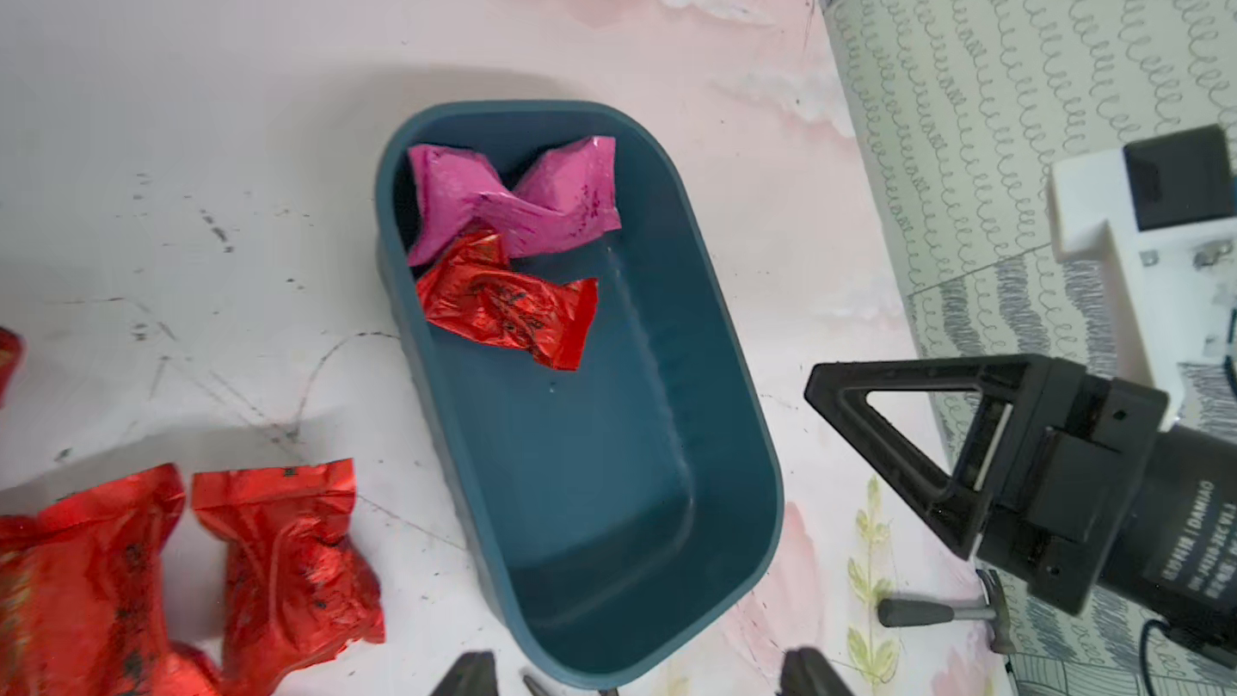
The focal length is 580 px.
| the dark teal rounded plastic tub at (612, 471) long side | 9.5 inches |
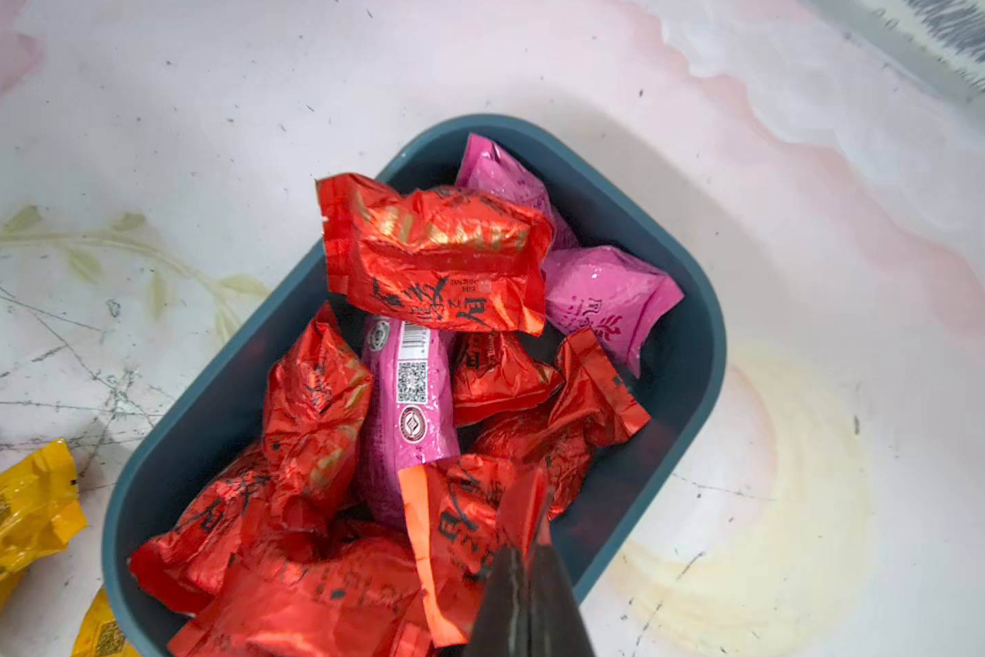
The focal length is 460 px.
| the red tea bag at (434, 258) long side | 3.5 inches |
